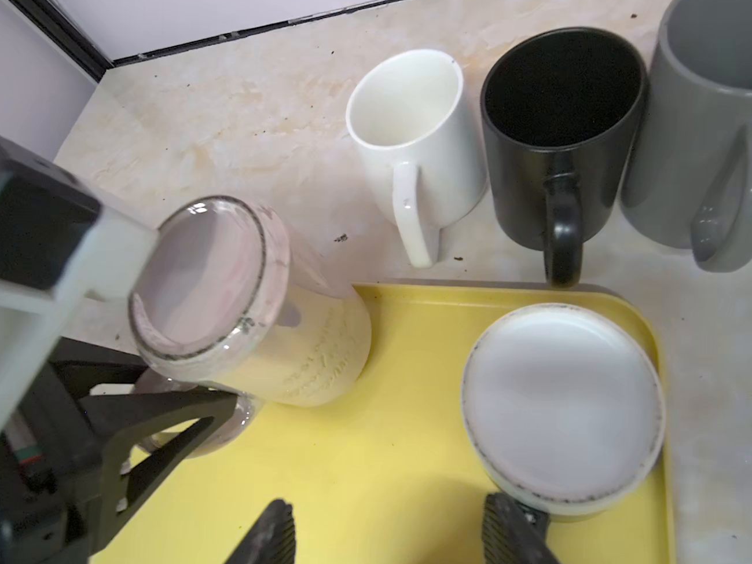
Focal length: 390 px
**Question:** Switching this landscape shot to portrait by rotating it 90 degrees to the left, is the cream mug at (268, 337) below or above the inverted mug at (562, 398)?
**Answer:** Below

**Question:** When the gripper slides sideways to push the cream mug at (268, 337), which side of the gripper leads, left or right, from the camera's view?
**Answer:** Left

